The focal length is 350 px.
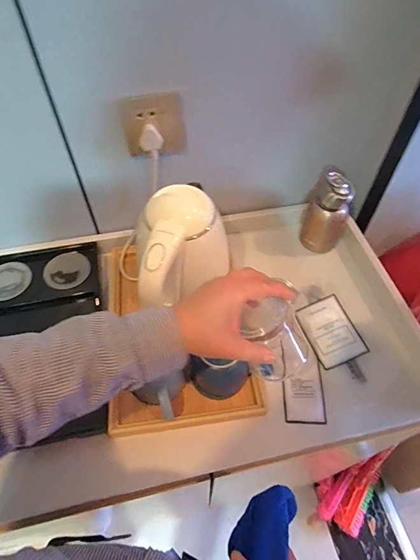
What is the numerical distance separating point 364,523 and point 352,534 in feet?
0.191

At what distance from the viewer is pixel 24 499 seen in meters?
0.462

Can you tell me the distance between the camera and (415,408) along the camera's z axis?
506 mm

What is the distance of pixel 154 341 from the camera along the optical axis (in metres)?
0.313

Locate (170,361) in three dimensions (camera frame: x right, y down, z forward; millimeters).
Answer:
(-36, 75, 327)

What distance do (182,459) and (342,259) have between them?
43.5 centimetres

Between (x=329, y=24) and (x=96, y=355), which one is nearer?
(x=96, y=355)

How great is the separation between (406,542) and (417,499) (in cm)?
13.4

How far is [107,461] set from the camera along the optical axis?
47.8cm

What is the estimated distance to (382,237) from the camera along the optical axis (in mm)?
731

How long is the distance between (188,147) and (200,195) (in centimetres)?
12.9

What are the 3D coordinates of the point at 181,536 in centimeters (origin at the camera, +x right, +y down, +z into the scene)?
(-8.3, 73.2, 101.3)

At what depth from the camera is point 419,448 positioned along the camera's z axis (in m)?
1.028

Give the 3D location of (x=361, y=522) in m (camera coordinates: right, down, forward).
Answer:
(0.456, 0.730, 1.066)

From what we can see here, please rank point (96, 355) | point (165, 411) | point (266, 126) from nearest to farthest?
point (96, 355), point (165, 411), point (266, 126)

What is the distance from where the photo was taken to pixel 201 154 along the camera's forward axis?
1.891 feet

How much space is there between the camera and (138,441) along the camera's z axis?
0.495 metres

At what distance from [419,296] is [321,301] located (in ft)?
0.465

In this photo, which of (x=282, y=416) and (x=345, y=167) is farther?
(x=345, y=167)

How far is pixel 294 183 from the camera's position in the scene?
25.78 inches

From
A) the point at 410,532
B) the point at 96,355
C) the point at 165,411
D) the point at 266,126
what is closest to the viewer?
the point at 96,355

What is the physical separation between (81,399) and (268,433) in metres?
0.300
